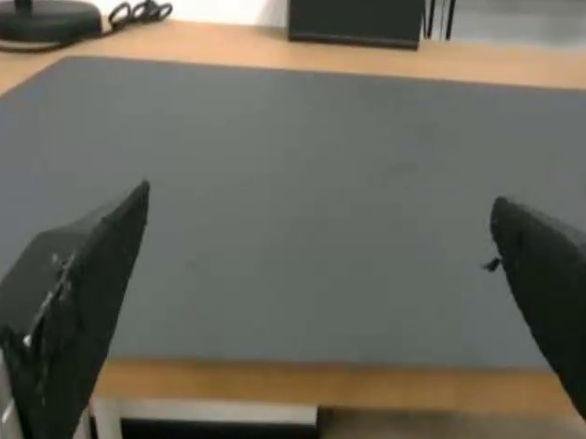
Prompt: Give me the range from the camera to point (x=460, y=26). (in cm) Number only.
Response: 289.8

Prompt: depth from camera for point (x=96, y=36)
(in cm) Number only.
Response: 61.7

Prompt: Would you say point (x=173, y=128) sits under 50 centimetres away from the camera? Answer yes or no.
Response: yes

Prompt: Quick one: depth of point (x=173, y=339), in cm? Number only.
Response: 17.9

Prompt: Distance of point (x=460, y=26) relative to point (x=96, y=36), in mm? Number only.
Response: 2759

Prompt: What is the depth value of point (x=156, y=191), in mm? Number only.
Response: 272

